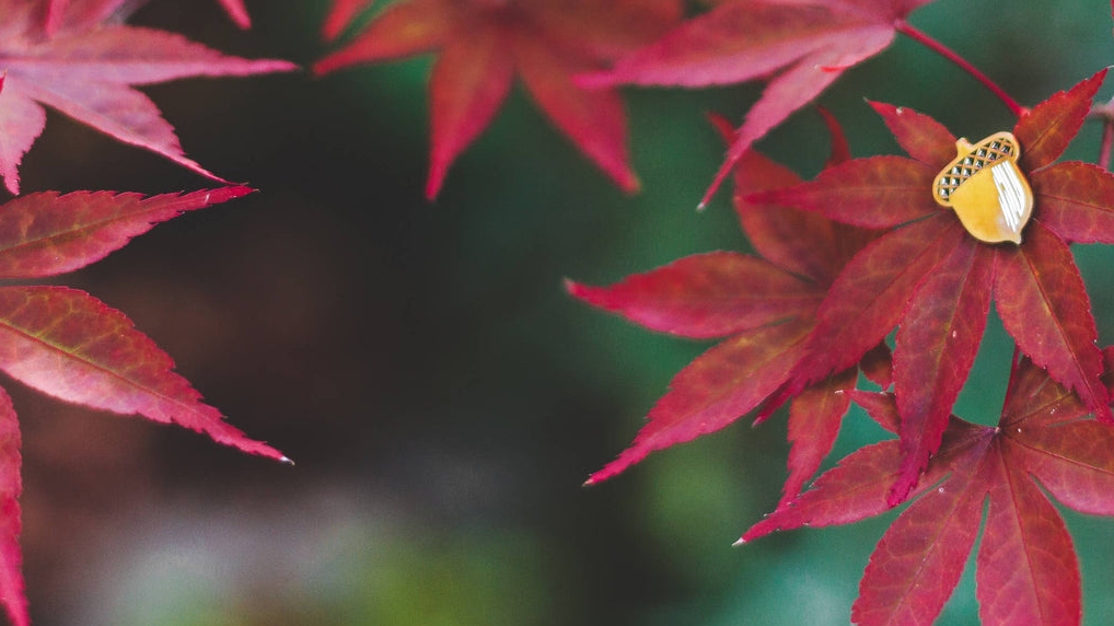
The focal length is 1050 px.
Estimate depth: the red maple leaf at pixel (969, 268). Give it in millimeters. Digits only. -> 177
Estimate depth: the japanese maple leaf at pixel (1012, 529). Give it in millimeters. Digits only. -> 176
Estimate depth: the acorn pin at pixel (987, 188). Give it in millimeters. Digits only. -> 175
Estimate depth: the surface at (711, 62). Give it in millimeters. Digits only. -> 208
Estimate depth: the surface at (102, 82). Give it in millimeters. Digits only. -> 211
